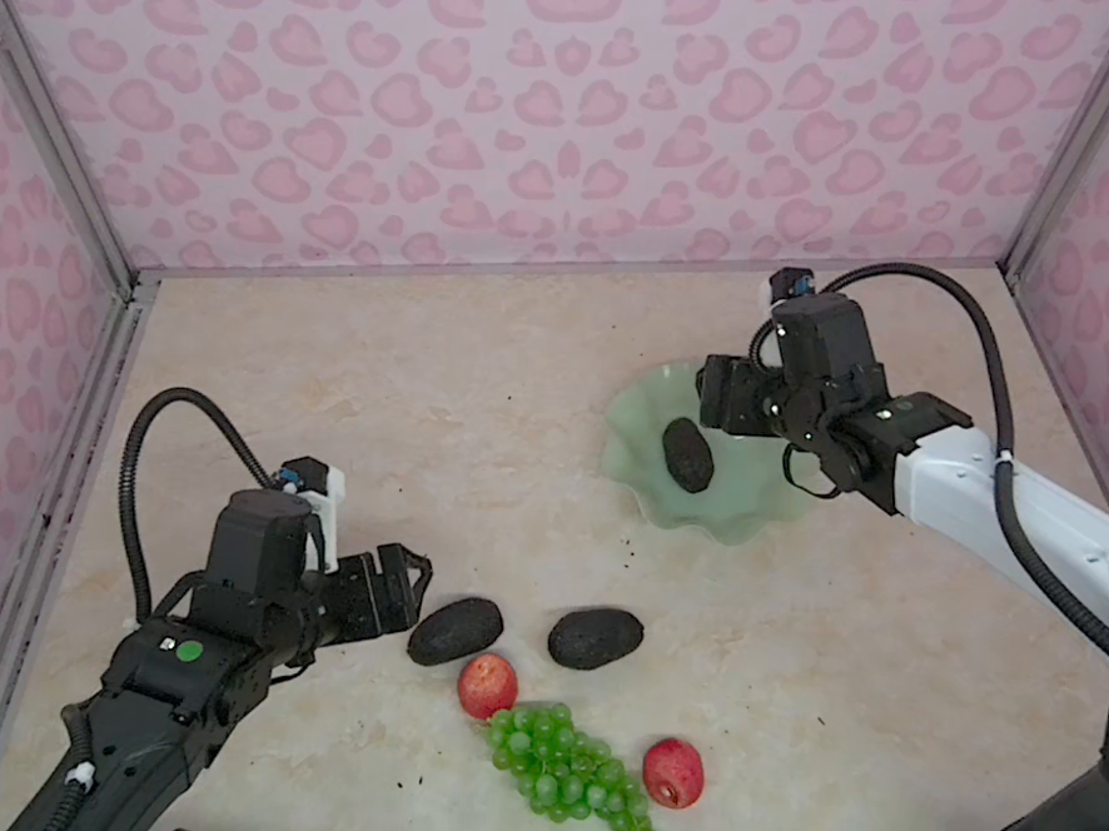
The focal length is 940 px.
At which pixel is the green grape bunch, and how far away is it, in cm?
(566, 775), 79.4 cm
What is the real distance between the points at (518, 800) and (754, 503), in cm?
38.8
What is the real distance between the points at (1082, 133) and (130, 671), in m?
1.121
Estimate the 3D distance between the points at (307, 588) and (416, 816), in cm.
26.6
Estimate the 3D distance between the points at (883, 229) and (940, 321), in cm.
13.9
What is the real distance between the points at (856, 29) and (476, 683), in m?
0.783
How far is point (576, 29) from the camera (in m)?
1.015
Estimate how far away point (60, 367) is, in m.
1.141
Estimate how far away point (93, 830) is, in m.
0.485
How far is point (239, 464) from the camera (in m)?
0.715
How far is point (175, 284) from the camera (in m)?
1.231
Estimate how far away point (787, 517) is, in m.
0.957
